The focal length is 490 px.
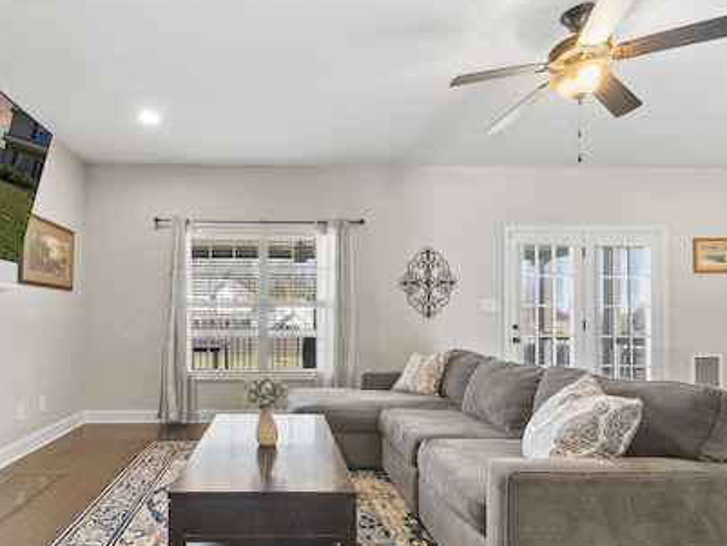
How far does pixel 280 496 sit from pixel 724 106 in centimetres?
442

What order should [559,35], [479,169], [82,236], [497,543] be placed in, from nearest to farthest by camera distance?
[497,543] → [559,35] → [82,236] → [479,169]

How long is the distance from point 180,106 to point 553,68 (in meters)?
2.48

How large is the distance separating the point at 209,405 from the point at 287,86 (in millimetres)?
3229

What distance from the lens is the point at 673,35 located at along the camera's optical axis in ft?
8.09

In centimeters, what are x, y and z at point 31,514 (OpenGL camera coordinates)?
(-187, -136, -240)

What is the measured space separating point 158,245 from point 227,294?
89cm

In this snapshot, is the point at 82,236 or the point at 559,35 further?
the point at 82,236

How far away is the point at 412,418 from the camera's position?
10.6 feet

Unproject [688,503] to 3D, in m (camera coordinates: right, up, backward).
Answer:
(1.05, -0.77, -1.74)

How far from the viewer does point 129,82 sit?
322 centimetres

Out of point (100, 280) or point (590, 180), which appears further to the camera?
point (590, 180)

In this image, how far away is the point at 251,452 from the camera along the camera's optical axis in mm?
2257

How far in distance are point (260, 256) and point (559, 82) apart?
10.7 ft

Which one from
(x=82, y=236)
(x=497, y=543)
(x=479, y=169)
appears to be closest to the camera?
(x=497, y=543)

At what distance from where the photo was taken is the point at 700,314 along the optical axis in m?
5.89

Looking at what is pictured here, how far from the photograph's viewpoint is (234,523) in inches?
67.0

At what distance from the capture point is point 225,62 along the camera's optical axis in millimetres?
3053

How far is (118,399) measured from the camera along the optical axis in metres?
4.72

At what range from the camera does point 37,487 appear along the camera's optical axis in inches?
110

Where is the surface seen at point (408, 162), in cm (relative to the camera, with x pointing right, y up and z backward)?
(41, 112, -533)

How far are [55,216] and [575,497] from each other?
449 centimetres

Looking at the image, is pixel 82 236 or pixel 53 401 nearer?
pixel 53 401
